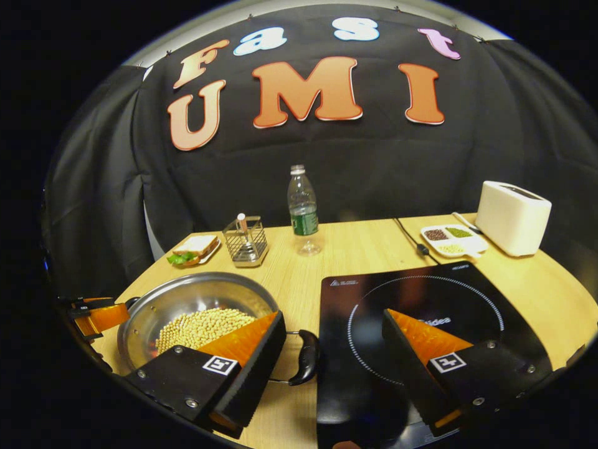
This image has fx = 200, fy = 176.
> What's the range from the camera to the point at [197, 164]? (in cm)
65.6 cm
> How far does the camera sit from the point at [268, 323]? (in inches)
5.1 in
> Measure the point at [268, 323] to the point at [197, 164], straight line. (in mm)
723 mm
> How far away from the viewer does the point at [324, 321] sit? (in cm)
21.0 cm
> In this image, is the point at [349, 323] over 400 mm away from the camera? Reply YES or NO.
NO
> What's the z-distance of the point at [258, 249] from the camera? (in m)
0.472 m
